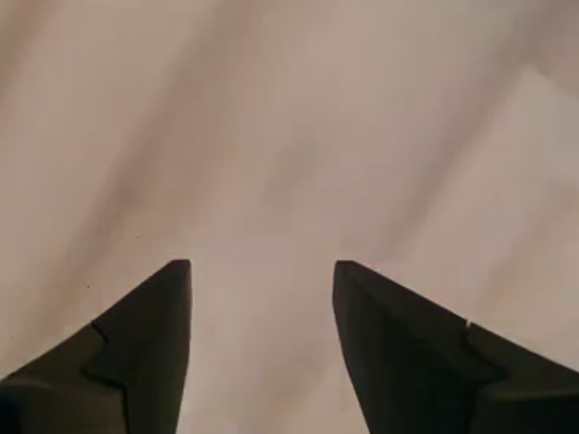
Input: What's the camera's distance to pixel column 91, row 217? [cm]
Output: 24.3 centimeters.
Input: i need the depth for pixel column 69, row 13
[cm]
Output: 22.3 centimeters.
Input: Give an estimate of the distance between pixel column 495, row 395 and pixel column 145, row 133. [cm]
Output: 21.1 centimeters.
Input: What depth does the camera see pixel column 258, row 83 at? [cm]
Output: 24.1 centimeters.
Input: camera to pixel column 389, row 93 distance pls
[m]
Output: 0.250 meters.
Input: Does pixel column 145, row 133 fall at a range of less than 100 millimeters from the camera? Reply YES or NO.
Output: NO.
